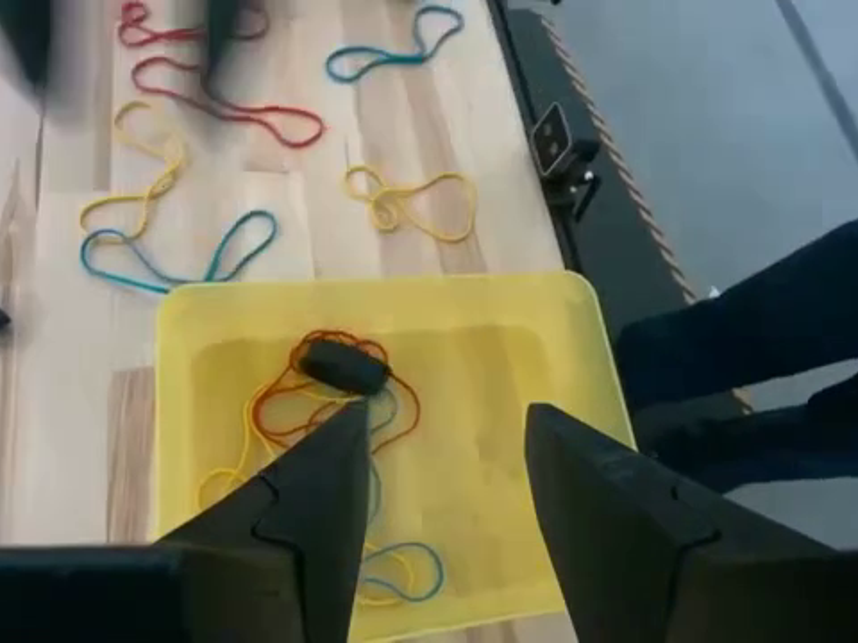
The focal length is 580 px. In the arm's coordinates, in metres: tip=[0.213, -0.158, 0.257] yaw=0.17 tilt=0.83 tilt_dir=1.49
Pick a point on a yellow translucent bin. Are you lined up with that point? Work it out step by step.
Yellow translucent bin: at (494, 338)
Where the gripper would land, going straight down: (302, 547)
Offset right in the picture ≈ 0.123 m
Offset up in the picture ≈ 0.139 m
Picture right, in the arm's axes = (cos(yaw), sin(yaw)) = (cos(0.17), sin(0.17)) = (0.986, 0.169)
Picture up, in the arm's axes = (-sin(yaw), cos(yaw)) = (-0.169, 0.986)
Move = offset right × picture right + offset up × picture up = 0.123 × (0.986, 0.169) + 0.139 × (-0.169, 0.986) = (0.098, 0.158) m
Goal = tip + move = (0.213, -0.158) + (0.098, 0.158) = (0.311, 0.000) m
Length of the move = √(0.098² + 0.158²) = 0.186 m
Lined up (within 0.02 m)? 0.186 ≥ 0.02, so no
